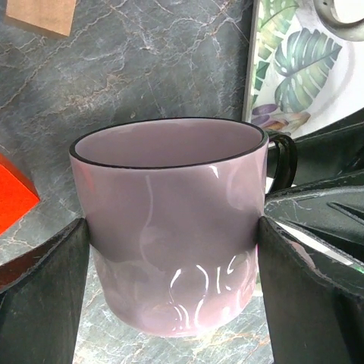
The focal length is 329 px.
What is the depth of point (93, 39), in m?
0.166
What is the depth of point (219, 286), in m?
0.134
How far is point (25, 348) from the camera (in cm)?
8.0
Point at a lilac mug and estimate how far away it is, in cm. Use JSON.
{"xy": [173, 174], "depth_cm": 11.1}
